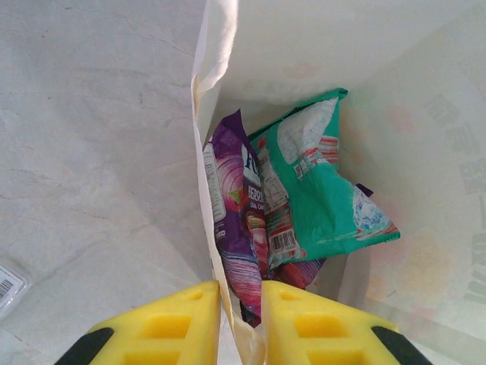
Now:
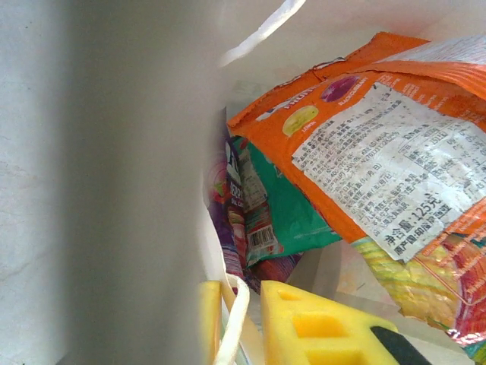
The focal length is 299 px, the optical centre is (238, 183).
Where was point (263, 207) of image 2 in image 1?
[284, 209]
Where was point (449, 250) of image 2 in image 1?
moved
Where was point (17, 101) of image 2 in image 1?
[39, 111]
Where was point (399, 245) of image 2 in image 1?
moved
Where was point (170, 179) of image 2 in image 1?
[189, 180]
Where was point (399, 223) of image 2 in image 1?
moved
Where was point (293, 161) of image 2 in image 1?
moved
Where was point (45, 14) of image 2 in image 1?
[60, 21]
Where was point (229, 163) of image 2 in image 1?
[246, 166]
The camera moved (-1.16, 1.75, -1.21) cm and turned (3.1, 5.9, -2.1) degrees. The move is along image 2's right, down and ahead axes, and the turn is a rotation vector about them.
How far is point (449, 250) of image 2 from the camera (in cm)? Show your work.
Match in image 1: it moved, so can't triangulate
Depth by eye ≈ 8.2 cm
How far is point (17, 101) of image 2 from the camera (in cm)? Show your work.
Match in image 1: (39, 111)
Lens distortion: small
Corrected for the turn = (39, 111) rotated by (-3.1, -5.9, 2.1) degrees = (-3, 115)
Disparity in x = -3 − 17 = -20 px
Pixels from centre = -3 − 238 = -241 px
Depth = (focal length × move right − pixels from centre × move ahead) ÷ disparity = (299 × (-1.16) − (-241) × (-1.21)) ÷ (-20) = (-346.84 − 291.61) ÷ (-20) = -638.45 ÷ (-20) = 31.9 cm
